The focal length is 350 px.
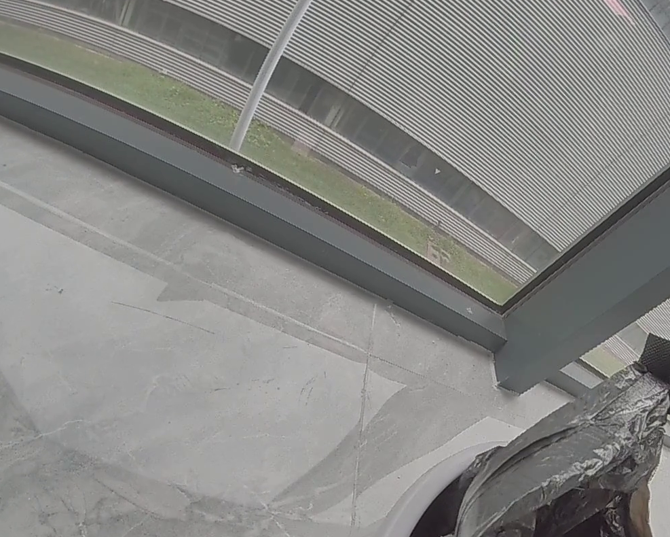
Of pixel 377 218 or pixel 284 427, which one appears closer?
pixel 284 427

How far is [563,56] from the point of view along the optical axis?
39.4 cm

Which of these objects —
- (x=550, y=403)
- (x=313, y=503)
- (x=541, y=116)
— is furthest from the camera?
(x=550, y=403)

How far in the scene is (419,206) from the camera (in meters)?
0.582

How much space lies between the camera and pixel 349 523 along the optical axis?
12.24 inches

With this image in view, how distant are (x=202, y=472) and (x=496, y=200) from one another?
549mm

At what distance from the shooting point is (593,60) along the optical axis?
1.251ft

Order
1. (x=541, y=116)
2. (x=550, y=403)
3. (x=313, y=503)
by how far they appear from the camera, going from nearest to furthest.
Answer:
(x=313, y=503) → (x=541, y=116) → (x=550, y=403)

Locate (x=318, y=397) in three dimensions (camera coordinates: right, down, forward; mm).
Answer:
(-25, 151, 412)

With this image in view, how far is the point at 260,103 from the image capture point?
533mm

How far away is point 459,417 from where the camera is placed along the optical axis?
47.7cm

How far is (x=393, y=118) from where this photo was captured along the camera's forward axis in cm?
51.2

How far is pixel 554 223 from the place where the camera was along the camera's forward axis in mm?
539

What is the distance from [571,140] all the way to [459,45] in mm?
216

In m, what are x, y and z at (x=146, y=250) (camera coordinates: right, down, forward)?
(-0.239, -0.031, 0.454)

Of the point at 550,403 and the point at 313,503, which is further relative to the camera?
the point at 550,403

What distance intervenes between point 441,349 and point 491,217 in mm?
244

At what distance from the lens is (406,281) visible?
1.887 ft

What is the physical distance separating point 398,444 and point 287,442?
14.4 centimetres

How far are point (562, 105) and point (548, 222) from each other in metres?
0.203

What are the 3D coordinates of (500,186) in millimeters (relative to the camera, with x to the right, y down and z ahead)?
(254, -142, 530)

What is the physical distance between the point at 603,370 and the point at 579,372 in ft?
0.480

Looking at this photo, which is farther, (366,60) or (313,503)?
(366,60)
